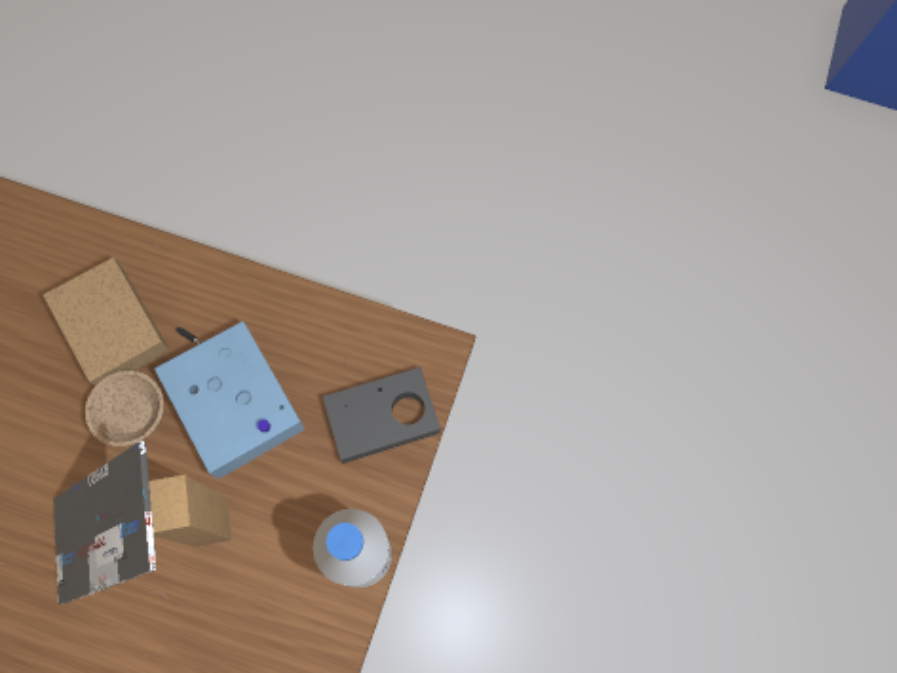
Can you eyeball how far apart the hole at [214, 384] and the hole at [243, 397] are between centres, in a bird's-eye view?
approx. 3.6 centimetres
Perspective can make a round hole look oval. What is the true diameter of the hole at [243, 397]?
approx. 1.7 centimetres
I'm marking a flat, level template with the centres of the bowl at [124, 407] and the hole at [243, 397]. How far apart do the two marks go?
approx. 13.3 centimetres
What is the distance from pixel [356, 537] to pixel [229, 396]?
approx. 28.4 centimetres
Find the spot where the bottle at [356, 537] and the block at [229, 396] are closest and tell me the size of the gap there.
approx. 11.9 centimetres
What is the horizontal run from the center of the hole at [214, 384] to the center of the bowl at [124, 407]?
approx. 10.3 centimetres
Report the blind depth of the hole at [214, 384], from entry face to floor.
approx. 0.6 centimetres
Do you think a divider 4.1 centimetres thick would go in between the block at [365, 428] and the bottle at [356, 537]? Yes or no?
yes
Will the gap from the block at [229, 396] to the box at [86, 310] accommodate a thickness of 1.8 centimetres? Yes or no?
yes
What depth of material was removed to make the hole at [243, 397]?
approx. 0.9 centimetres
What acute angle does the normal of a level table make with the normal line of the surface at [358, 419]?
approx. 0°
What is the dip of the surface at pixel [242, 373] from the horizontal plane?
approx. 0°
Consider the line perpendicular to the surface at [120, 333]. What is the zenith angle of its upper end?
approx. 0°
